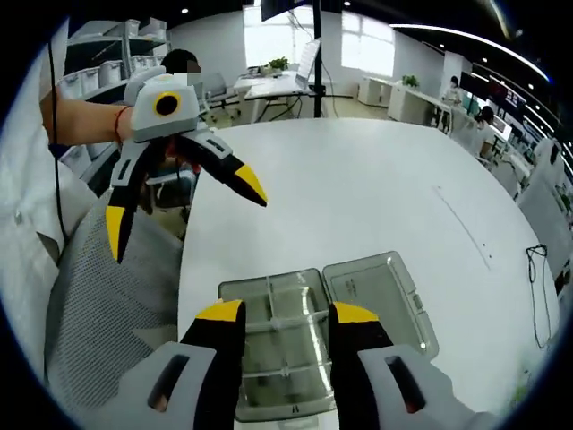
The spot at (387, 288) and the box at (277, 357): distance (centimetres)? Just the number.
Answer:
15.5
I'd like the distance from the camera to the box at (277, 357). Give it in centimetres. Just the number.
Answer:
17.4
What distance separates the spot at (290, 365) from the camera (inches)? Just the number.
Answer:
6.6
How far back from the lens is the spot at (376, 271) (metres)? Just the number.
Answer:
0.217
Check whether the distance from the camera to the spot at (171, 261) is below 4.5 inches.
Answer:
no
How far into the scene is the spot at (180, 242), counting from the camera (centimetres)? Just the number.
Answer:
28.8
